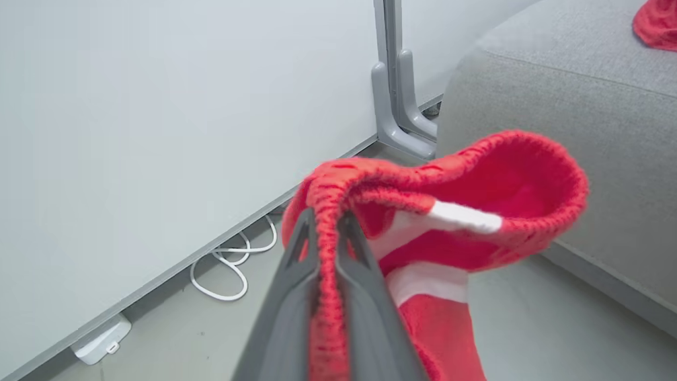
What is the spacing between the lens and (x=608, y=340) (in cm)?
45.0

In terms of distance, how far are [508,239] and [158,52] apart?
484 millimetres

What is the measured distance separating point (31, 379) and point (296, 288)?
0.81m

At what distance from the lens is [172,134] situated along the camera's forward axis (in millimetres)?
491

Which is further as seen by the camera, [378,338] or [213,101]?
[213,101]

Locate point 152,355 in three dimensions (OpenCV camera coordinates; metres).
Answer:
(-0.325, 0.290, 0.557)

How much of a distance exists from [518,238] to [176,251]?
1.988 feet

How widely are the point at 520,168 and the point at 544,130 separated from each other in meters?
0.34

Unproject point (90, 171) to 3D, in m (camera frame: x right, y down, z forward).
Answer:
(-0.341, -0.026, 0.441)

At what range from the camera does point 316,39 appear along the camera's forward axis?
571mm

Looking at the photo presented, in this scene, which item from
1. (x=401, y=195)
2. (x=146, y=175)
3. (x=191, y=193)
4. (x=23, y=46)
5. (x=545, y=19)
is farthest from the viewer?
(x=191, y=193)

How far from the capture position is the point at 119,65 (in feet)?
1.34

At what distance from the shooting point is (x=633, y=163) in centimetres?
32.4

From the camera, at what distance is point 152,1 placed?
0.40 m

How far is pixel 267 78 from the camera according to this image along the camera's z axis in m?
0.55

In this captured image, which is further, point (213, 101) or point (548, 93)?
point (213, 101)

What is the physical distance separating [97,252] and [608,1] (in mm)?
803

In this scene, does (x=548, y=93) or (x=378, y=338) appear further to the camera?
(x=548, y=93)

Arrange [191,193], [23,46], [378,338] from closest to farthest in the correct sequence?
1. [378,338]
2. [23,46]
3. [191,193]

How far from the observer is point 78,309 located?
1.690 feet

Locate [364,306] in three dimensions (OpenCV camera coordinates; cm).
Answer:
(0.5, 2.3, 6.5)

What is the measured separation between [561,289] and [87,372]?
0.82m

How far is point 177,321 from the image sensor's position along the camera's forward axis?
599 mm
